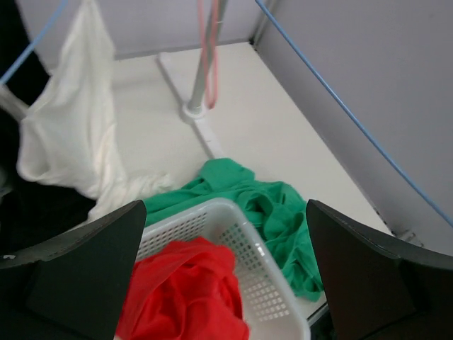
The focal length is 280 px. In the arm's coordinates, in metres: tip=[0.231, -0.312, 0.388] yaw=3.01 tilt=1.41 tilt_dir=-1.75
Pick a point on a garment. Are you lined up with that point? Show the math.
Garment: at (182, 297)
Going straight down, the gripper lands at: (171, 280)
Offset right in the image: about 0.016 m
Offset up in the image: about -0.020 m
Image right, in the arm's axes = (cos(yaw), sin(yaw)) = (cos(3.01), sin(3.01)) = (-0.991, 0.131)
Image up, in the arm's axes = (-sin(yaw), cos(yaw)) = (-0.131, -0.991)
Move = offset right * image right + offset up * image up = 0.016 * (-0.991, 0.131) + (-0.020) * (-0.131, -0.991) = (-0.013, 0.022) m
New position = tip + move = (0.231, -0.312) + (-0.013, 0.022) = (0.218, -0.290) m
Length of the move = sqrt((-0.013)^2 + 0.022^2) = 0.026 m
Lined up (within 0.02 m)? 0.026 >= 0.02, so no
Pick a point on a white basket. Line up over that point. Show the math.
White basket: at (217, 219)
Going straight down, the gripper lands at: (171, 280)
Offset right in the image: about 0.074 m
Offset up in the image: about 0.112 m
Image right, in the arm's axes = (cos(yaw), sin(yaw)) = (cos(3.01), sin(3.01)) = (-0.991, 0.131)
Image up, in the arm's axes = (-sin(yaw), cos(yaw)) = (-0.131, -0.991)
Move = offset right * image right + offset up * image up = 0.074 * (-0.991, 0.131) + 0.112 * (-0.131, -0.991) = (-0.088, -0.101) m
New position = tip + move = (0.231, -0.312) + (-0.088, -0.101) = (0.143, -0.413) m
Length of the move = sqrt((-0.088)^2 + (-0.101)^2) = 0.134 m
Already lined up (within 0.02 m)? 0.134 >= 0.02, so no
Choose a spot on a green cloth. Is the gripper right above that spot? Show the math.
Green cloth: at (272, 205)
Going straight down, the gripper lands at: (171, 280)
Offset right in the image: about 0.174 m
Offset up in the image: about 0.144 m
Image right, in the arm's axes = (cos(yaw), sin(yaw)) = (cos(3.01), sin(3.01)) = (-0.991, 0.131)
Image up, in the arm's axes = (-sin(yaw), cos(yaw)) = (-0.131, -0.991)
Move = offset right * image right + offset up * image up = 0.174 * (-0.991, 0.131) + 0.144 * (-0.131, -0.991) = (-0.191, -0.120) m
New position = tip + move = (0.231, -0.312) + (-0.191, -0.120) = (0.040, -0.432) m
Length of the move = sqrt((-0.191)^2 + (-0.120)^2) = 0.226 m
Lined up (within 0.02 m)? 0.226 >= 0.02, so no
